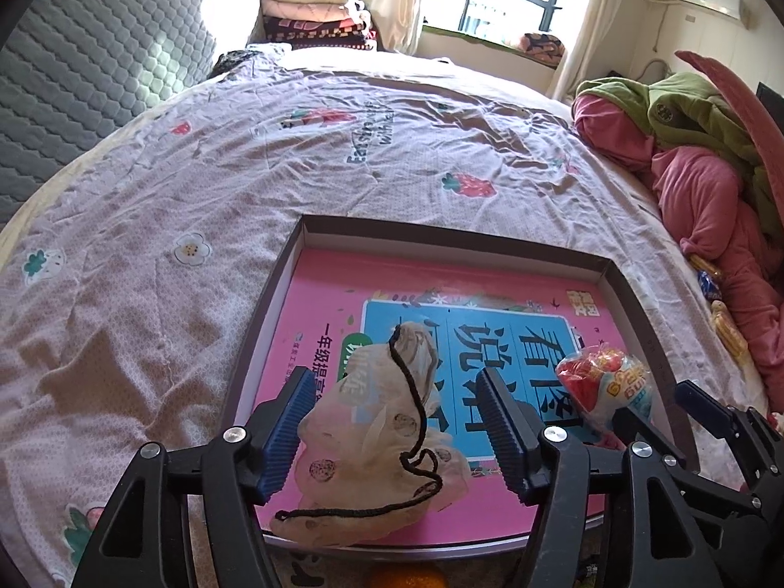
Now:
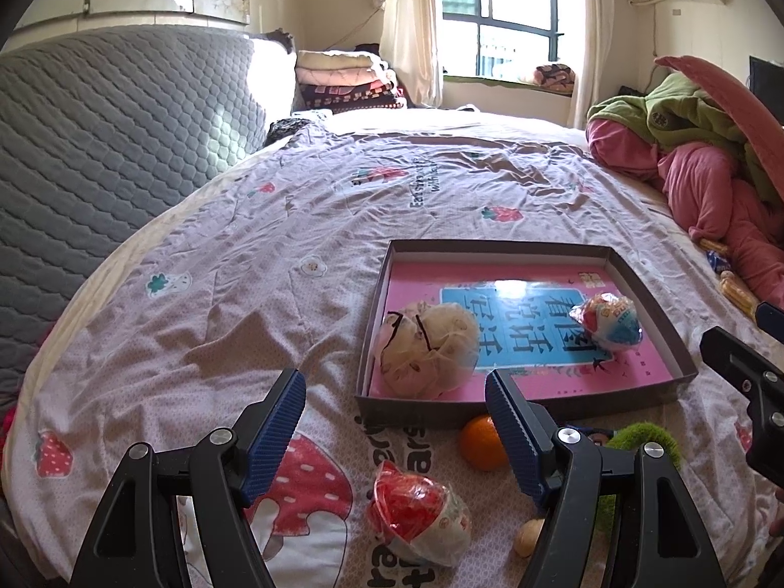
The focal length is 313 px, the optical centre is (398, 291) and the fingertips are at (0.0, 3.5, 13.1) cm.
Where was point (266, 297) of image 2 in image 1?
[121, 301]
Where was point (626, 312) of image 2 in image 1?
[641, 393]
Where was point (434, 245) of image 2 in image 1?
[367, 228]
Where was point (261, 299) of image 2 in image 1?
[120, 301]
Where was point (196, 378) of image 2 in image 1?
[53, 415]
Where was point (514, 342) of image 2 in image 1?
[469, 413]
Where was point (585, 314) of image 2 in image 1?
[580, 380]
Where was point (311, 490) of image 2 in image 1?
out of view
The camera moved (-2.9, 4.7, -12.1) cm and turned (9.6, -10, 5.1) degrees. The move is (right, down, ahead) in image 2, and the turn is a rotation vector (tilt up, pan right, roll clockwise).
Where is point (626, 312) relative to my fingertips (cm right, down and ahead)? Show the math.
Match in image 1: (641, 393)
Lens distortion: too large to triangulate
Depth by eye: about 22.0 cm
Right of the camera: about 19.9 cm
Down from the camera: about 1.9 cm
Offset = (right, down, depth) - fingertips = (19.9, 1.9, 22.0) - (0.0, 3.5, 13.1) = (19.9, -1.6, 8.9) cm
Would the fingertips close on that exact spot? no
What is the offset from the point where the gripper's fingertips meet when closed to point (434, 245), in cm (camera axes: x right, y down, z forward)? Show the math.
Match in image 1: (367, 228)
Lens distortion: small
Without the rotation = (367, 228) rotated by (-9.6, 10, -5.1) degrees = (419, 282)
Parallax in y = 282 - 245 = 37 px
Pixels from centre = 282 - 291 = -9 px
Depth = (focal length * move down - pixels from centre * move ahead) / parallax = (313 * 4.7 - (-9) * (-12.1)) / 37 = (1471.1 - 108.9) / 37 = 1362.2 / 37 = 36.8 cm
Right of the camera = (x - centre x) * depth / focal length = (434 - 398) * 36.8 / 313 = 4.2 cm
Down from the camera = (y - centre y) * depth / focal length = (245 - 291) * 36.8 / 313 = -5.4 cm
Offset = (right, down, depth) - fingertips = (4.2, -5.4, 36.8) - (0.0, 3.5, 13.1) = (4.2, -8.9, 23.7) cm
Would the fingertips close on that exact spot? no
